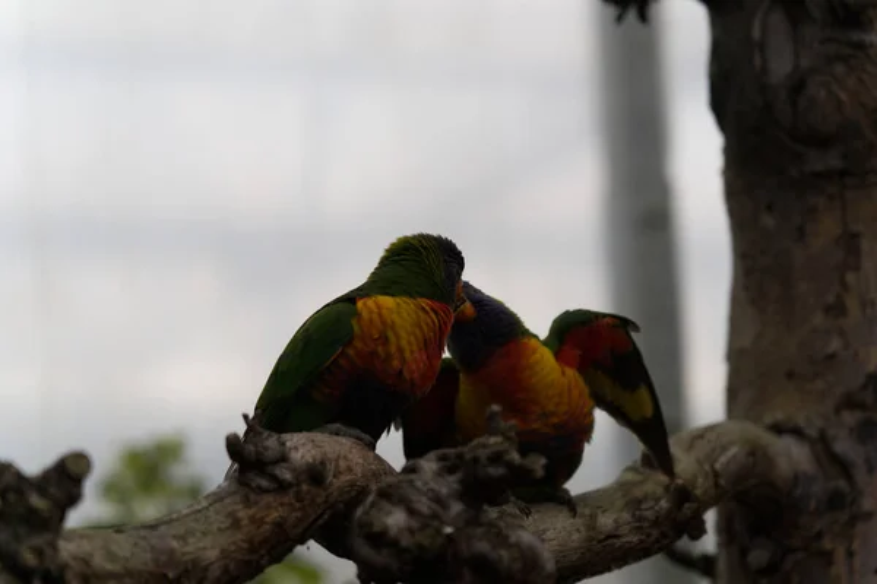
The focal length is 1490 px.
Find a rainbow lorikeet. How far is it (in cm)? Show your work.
Position in the image: (535, 375)
Edges: (404, 413), (652, 384)
Size in pixels = √((652 − 404)² + (413 − 384)²) = 250 px
Actual size ≈ 17.9 cm
Depth = focal length × actual size / size in pixels = 1490 × 17.9 / 250 = 106.7 cm
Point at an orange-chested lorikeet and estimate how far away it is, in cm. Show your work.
Position in the image: (370, 345)
Edges: (244, 438), (461, 254)
Size in pixels = √((461 − 244)² + (438 − 254)²) = 285 px
Actual size ≈ 17.6 cm
Depth = focal length × actual size / size in pixels = 1490 × 17.6 / 285 = 92.0 cm
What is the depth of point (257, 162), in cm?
149.1
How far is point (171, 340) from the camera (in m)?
1.466
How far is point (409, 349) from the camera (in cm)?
92.1
